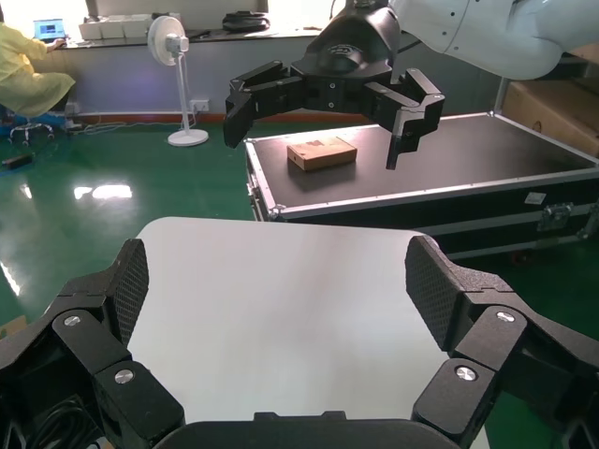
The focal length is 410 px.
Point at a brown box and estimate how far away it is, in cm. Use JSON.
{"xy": [322, 153], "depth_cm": 161.3}
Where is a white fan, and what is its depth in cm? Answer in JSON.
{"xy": [168, 41], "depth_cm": 282.7}
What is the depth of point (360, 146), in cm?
177.0
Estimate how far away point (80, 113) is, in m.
3.725
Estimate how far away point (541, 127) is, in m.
2.058
